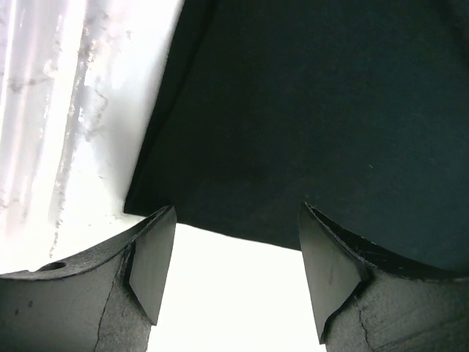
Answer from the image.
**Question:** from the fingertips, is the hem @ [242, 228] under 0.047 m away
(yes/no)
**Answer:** yes

